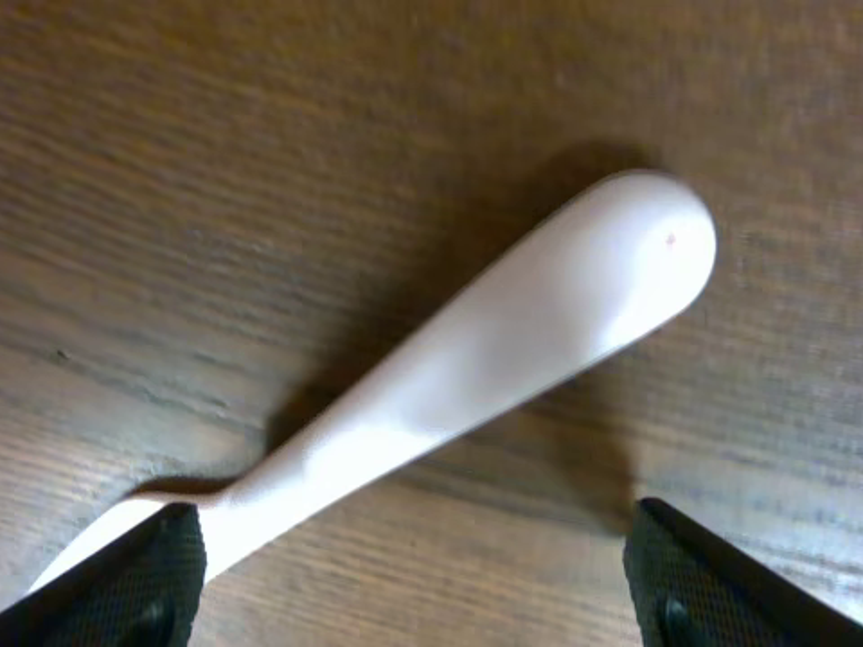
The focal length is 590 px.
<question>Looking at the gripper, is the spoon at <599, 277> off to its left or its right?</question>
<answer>Right.</answer>
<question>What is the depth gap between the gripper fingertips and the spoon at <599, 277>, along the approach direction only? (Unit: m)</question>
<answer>0.006 meters.</answer>
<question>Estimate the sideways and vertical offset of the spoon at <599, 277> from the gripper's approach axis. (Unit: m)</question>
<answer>Right 0.026 meters / up 0.042 meters.</answer>
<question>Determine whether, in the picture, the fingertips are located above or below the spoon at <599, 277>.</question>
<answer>Below.</answer>
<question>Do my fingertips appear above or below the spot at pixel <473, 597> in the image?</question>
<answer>Above.</answer>
